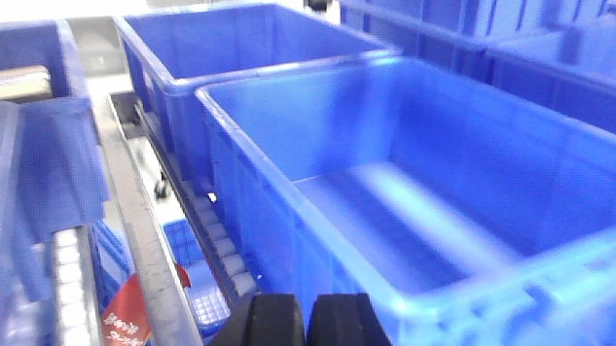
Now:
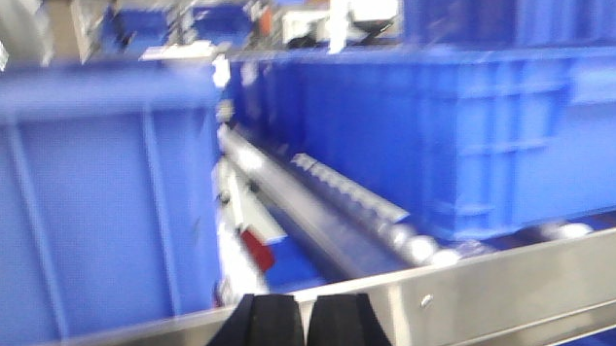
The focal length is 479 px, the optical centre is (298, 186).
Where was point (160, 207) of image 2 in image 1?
out of view
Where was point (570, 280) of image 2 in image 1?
out of view
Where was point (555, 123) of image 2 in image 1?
[513, 341]
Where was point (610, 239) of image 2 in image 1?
out of view
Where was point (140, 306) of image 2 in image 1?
out of view
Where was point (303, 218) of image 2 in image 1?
out of view
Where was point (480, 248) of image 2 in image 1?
out of view
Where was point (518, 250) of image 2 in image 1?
out of view
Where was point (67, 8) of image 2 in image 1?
out of view
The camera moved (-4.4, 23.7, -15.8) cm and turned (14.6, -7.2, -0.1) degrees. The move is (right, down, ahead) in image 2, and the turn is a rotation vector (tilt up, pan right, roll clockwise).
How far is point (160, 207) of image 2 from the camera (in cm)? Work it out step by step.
Same point in image 1: out of view, so can't triangulate
Estimated depth ≈ 28.4 cm
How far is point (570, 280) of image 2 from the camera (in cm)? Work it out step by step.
Same point in image 1: out of view, so can't triangulate
Estimated depth ≈ 40.4 cm
